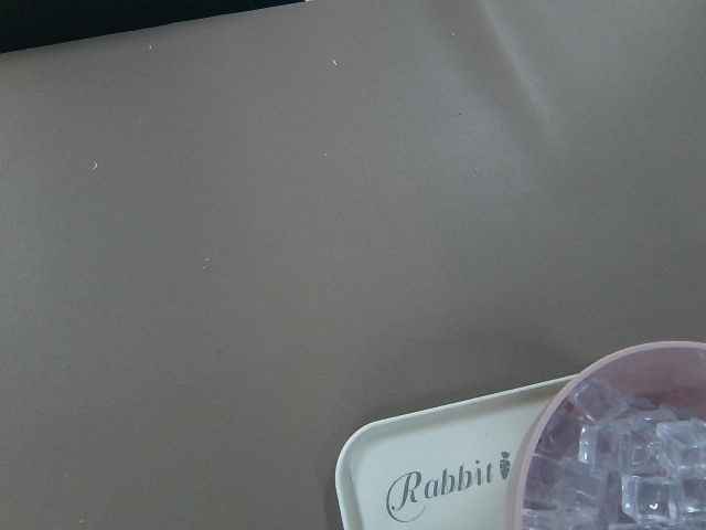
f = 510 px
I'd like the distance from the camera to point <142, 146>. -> It's about 41.0cm away.
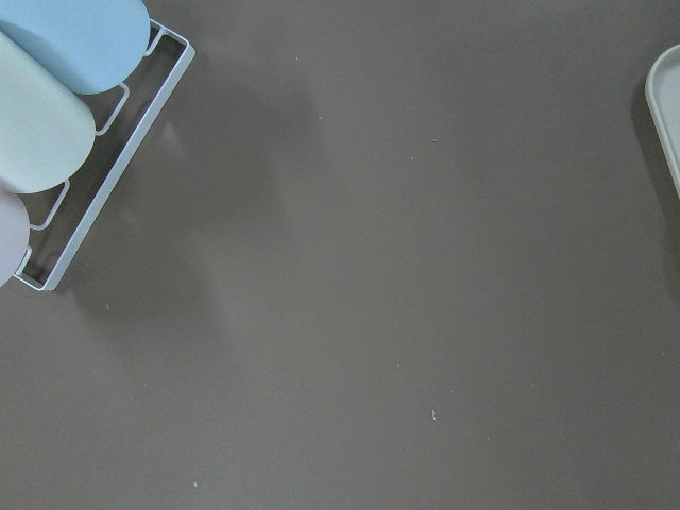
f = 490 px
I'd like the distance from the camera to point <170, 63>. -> It's about 39.6cm away.
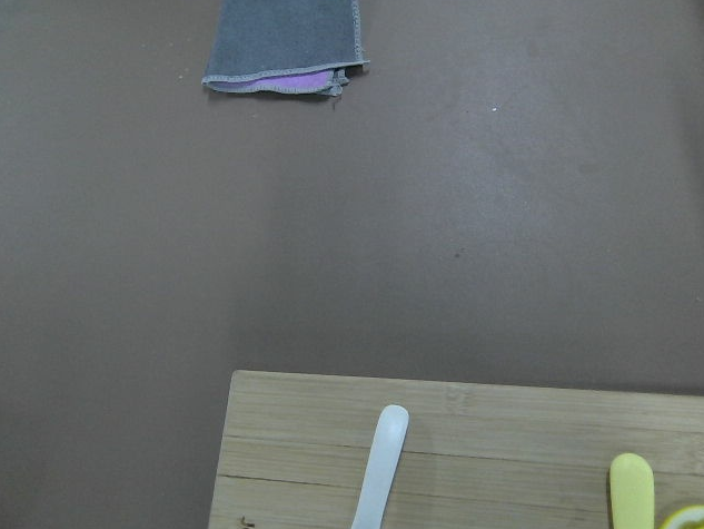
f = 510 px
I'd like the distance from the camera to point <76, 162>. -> It's about 43.0cm away.
